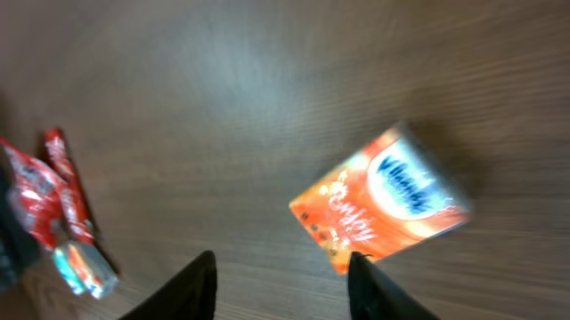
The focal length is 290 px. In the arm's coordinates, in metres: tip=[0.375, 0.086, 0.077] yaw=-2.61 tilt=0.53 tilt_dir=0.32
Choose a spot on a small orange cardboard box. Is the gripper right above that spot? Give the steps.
Small orange cardboard box: pixel (383, 200)
Going straight down, the gripper lands at: (342, 195)
Offset right in the picture: about 0.020 m
Offset up in the picture: about 0.002 m
Picture right, in the arm's axes = (cos(yaw), sin(yaw)) = (cos(-2.61), sin(-2.61)) = (-0.862, -0.507)
Picture up, in the arm's axes = (-sin(yaw), cos(yaw)) = (0.507, -0.862)
Move = offset right * picture right + offset up * picture up = 0.020 * (-0.862, -0.507) + 0.002 * (0.507, -0.862) = (-0.016, -0.012) m
New position = tip + move = (0.375, 0.086) + (-0.016, -0.012) = (0.359, 0.074) m
Length of the move = sqrt((-0.016)^2 + (-0.012)^2) = 0.02000 m
Lined up (within 0.02 m)? 0.02000 >= 0.02, so no
